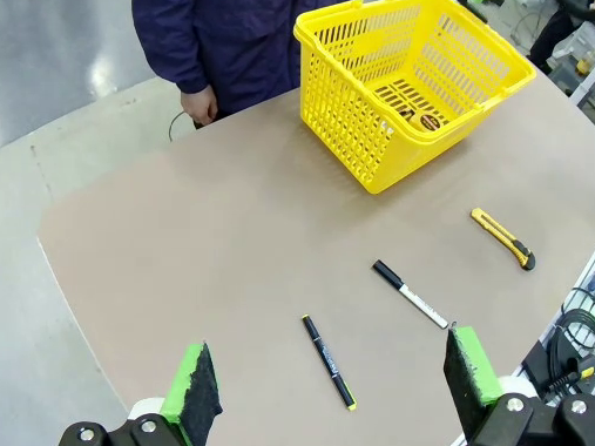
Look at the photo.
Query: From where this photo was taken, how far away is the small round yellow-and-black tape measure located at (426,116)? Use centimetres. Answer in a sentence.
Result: In camera coordinates, the small round yellow-and-black tape measure located at (426,116) has a depth of 75.3 cm.
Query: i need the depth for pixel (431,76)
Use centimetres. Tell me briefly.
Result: Along the camera's viewing axis, pixel (431,76) is 78.0 cm out.
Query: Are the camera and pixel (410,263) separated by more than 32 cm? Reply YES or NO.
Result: YES
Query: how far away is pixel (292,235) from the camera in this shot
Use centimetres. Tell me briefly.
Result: The z-distance from the camera to pixel (292,235) is 59.6 cm.
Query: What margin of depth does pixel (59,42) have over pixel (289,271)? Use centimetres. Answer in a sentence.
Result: The difference in camera distance, pixel (59,42) minus pixel (289,271), is 135.3 cm.
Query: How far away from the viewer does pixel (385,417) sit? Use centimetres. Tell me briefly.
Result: Pixel (385,417) sits 49.4 cm from the camera.
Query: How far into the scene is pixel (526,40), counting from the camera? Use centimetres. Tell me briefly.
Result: Looking through the camera, pixel (526,40) is about 261.4 cm away.
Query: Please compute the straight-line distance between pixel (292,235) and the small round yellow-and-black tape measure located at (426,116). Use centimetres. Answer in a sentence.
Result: A straight line from pixel (292,235) to the small round yellow-and-black tape measure located at (426,116) would be 36.5 cm long.
